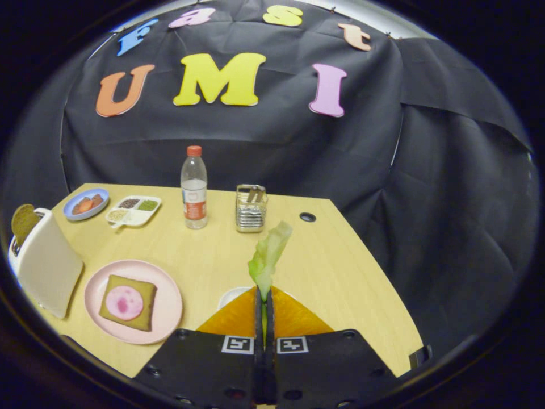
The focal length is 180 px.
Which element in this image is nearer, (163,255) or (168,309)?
(168,309)

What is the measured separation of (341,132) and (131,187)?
3.169 feet

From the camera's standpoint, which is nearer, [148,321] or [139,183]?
[148,321]

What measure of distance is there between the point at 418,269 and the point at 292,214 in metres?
0.68

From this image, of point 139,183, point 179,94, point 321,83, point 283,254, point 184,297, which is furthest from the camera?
point 139,183

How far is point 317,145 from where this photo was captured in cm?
79.0

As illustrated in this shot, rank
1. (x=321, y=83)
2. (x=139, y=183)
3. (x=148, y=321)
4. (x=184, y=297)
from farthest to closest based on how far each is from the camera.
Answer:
(x=139, y=183), (x=321, y=83), (x=184, y=297), (x=148, y=321)

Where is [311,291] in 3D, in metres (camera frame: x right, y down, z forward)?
(0.083, 0.207, 0.336)

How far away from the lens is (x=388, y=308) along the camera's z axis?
11.29 inches

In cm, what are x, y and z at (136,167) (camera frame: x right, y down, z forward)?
(-61.5, -19.8, 64.1)

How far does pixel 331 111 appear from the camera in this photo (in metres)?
0.69

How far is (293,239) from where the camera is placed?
490 mm

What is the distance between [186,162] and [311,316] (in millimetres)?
404

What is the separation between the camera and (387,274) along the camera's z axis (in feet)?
2.52

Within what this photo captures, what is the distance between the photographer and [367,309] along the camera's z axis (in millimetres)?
291

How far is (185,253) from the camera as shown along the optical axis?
37.1 centimetres

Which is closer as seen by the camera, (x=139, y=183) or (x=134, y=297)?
(x=134, y=297)

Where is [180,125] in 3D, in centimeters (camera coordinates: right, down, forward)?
(-38.3, -38.3, 62.7)

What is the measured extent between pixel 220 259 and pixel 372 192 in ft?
2.87

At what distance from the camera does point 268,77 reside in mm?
588

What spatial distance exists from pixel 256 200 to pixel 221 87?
1.917ft

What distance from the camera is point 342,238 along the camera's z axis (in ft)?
1.73

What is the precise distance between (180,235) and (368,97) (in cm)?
100.8
